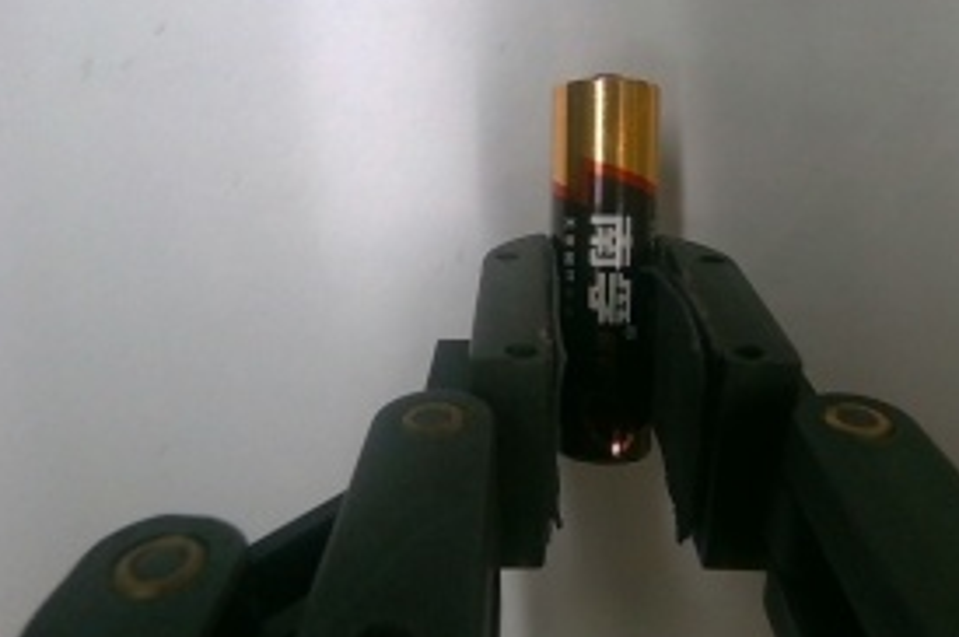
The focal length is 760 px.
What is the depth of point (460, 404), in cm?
7.5
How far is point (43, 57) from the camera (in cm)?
11.7
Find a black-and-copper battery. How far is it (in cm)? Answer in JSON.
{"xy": [607, 106], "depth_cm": 8.1}
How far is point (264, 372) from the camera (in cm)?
12.3
